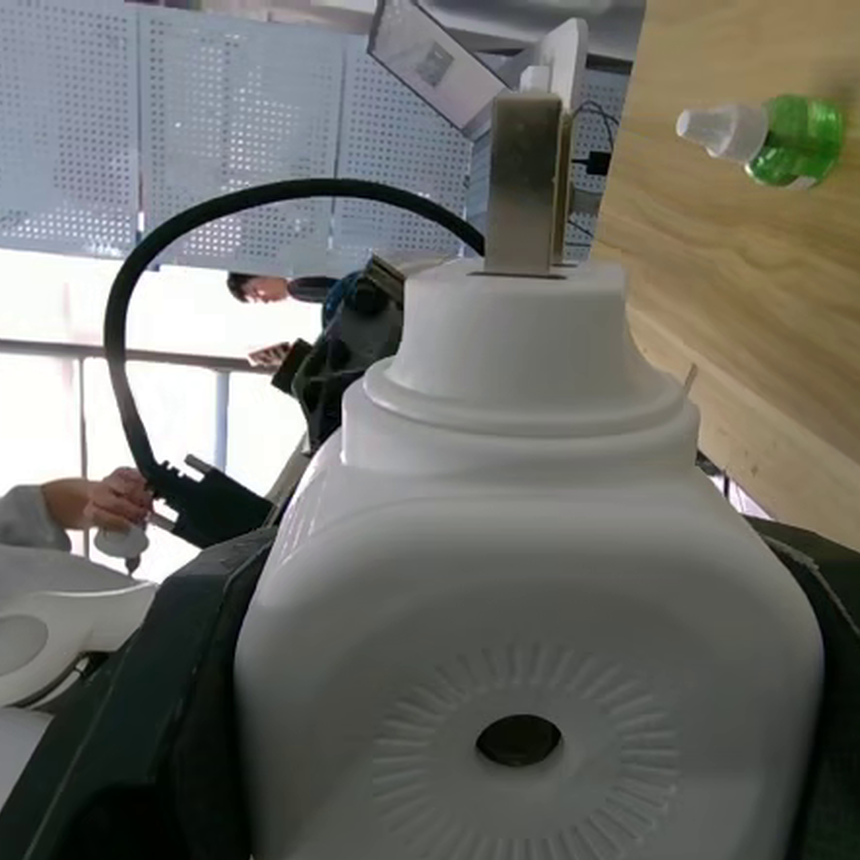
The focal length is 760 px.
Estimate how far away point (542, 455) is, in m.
0.070
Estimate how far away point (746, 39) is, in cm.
46.7
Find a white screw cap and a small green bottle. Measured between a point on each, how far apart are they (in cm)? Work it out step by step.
White screw cap: pixel (730, 131), depth ≈ 37.6 cm
Small green bottle: pixel (787, 140), depth ≈ 37.7 cm
Difference across the image ≈ 2.9 cm
Depth difference = 37.7 − 37.6 = 0.1 cm
Total distance = √(difference across the image² + depth difference²) = √(2.9² + 0.1²) = 2.9 cm
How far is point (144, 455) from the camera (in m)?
0.205
